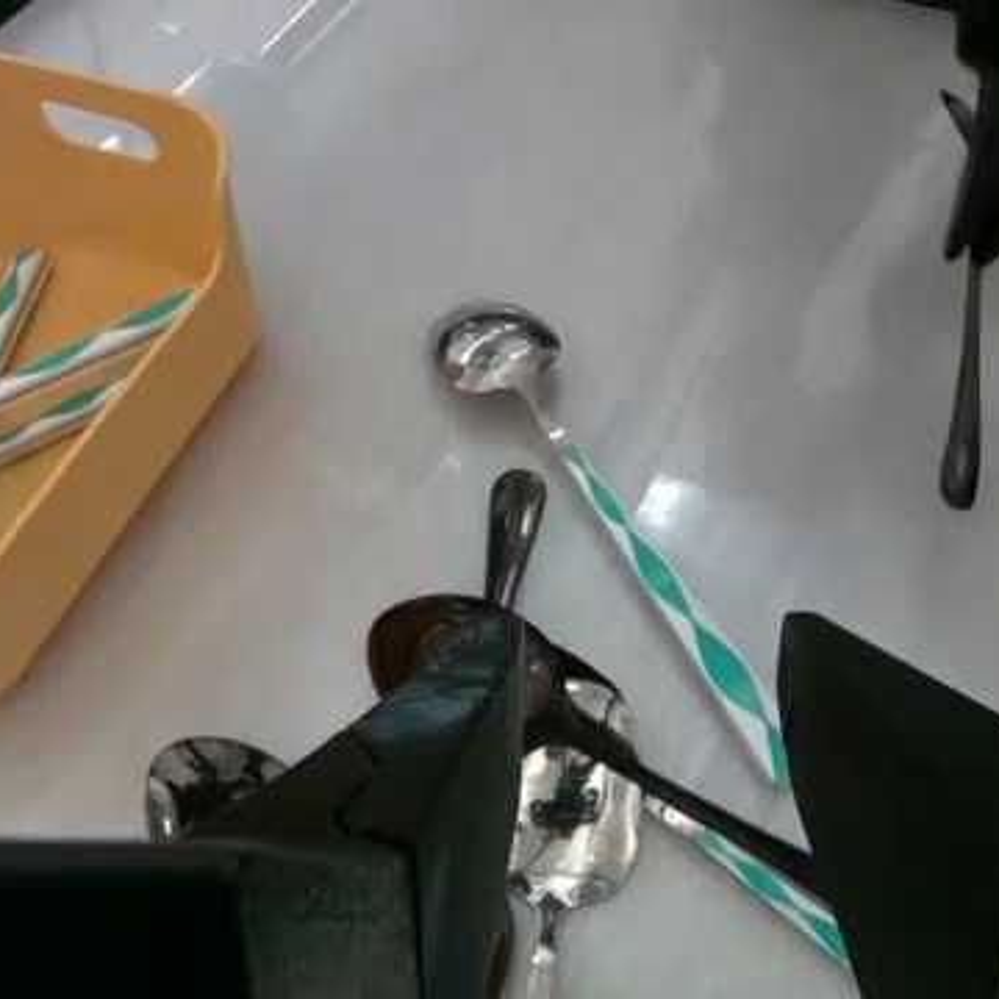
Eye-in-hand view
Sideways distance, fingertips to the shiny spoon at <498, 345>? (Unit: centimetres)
3.2 centimetres left.

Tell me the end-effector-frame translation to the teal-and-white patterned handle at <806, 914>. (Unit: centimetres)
5.4 centimetres right, then 12.3 centimetres down, then 8.6 centimetres forward.

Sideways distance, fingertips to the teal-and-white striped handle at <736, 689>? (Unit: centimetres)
4.2 centimetres right.

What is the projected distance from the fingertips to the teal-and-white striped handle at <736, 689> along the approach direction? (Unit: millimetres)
About 133 millimetres.

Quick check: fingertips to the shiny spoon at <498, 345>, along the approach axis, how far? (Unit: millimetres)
About 232 millimetres.

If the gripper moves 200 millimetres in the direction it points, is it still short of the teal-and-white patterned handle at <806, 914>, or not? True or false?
False.

